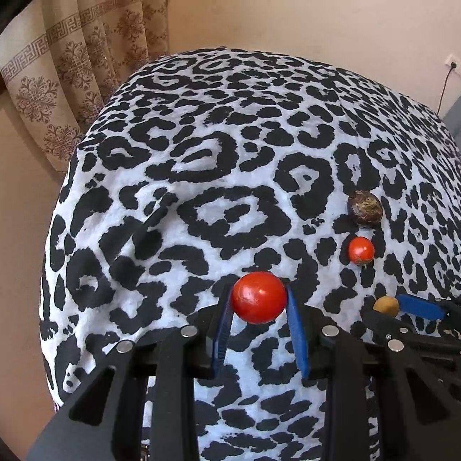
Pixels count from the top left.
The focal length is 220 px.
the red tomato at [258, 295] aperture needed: 2.9 cm.
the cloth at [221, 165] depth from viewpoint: 21.2 cm.
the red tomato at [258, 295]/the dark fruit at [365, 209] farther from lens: The dark fruit.
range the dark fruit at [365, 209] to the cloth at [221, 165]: 15.4 cm.
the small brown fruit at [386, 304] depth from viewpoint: 17.6 cm.
